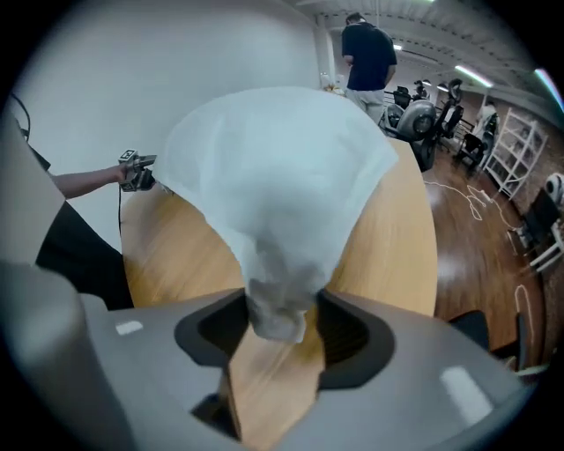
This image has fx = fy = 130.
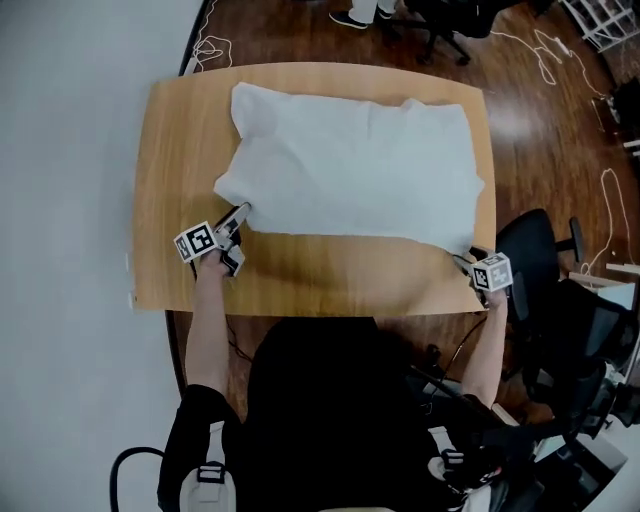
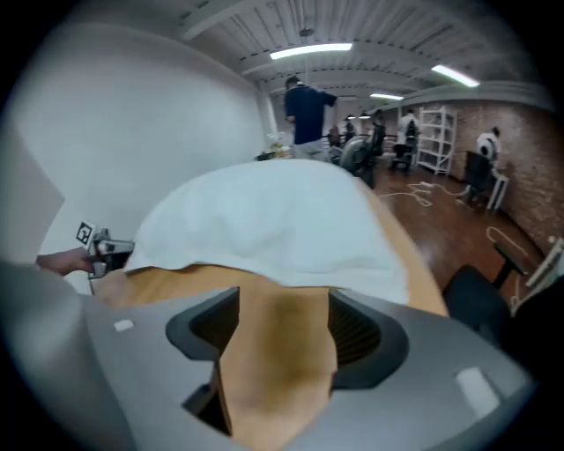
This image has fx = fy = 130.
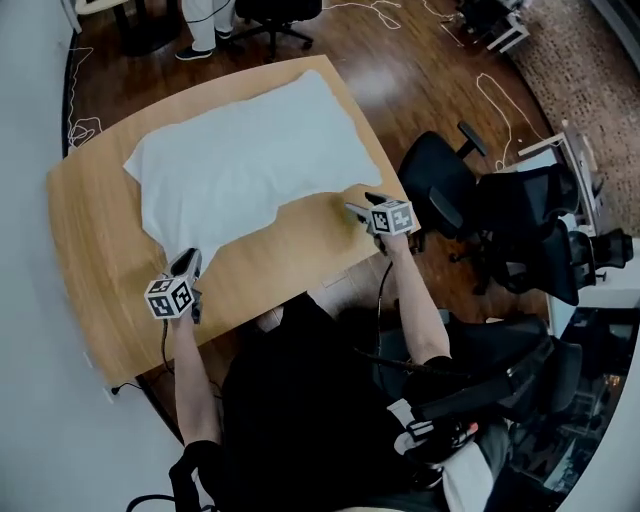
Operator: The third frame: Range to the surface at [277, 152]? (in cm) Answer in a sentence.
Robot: It's 195.7 cm away.
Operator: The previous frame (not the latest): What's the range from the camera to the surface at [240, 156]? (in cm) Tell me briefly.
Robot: Roughly 236.2 cm from the viewpoint.
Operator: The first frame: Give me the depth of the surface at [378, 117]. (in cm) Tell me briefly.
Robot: Roughly 94.9 cm from the viewpoint.
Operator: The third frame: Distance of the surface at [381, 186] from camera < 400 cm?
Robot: Yes.
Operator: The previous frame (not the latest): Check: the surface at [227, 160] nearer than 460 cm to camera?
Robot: Yes.
